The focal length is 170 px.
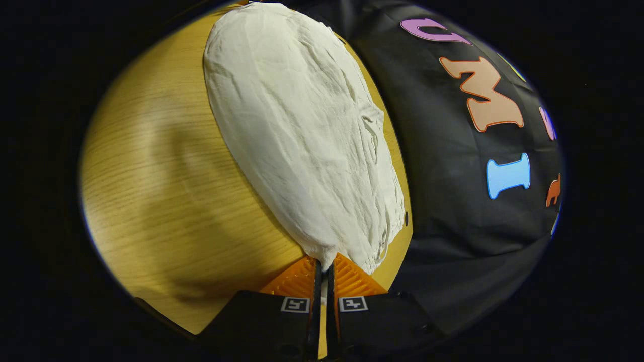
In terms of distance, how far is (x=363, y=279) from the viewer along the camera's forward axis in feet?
0.303

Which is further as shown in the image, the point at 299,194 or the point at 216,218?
the point at 299,194

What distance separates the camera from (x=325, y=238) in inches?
4.95

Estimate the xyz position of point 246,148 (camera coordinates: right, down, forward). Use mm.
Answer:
(-49, -28, 94)

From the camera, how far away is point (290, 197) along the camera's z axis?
111mm

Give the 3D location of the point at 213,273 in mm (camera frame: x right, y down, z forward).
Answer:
(-69, 63, 69)

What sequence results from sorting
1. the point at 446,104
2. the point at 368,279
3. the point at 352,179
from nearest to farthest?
the point at 368,279, the point at 352,179, the point at 446,104

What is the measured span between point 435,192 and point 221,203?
70.0 cm

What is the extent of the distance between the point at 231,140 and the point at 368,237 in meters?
0.192

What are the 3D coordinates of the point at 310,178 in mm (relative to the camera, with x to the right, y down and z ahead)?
(-10, -6, 131)

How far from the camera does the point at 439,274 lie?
1.648ft

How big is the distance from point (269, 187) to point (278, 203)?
14mm

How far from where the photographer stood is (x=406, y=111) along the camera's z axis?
1.746 feet

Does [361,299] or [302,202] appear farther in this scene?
[302,202]

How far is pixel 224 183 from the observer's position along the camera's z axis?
86 millimetres

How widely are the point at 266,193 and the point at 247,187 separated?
1.4cm

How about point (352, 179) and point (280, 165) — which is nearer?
point (280, 165)

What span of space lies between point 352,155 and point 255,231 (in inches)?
5.39

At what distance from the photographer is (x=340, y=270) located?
107 mm

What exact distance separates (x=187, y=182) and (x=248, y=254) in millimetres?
65

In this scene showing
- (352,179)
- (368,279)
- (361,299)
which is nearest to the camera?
(361,299)

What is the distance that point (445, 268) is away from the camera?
52.6 cm

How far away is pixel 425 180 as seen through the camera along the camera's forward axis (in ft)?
1.852
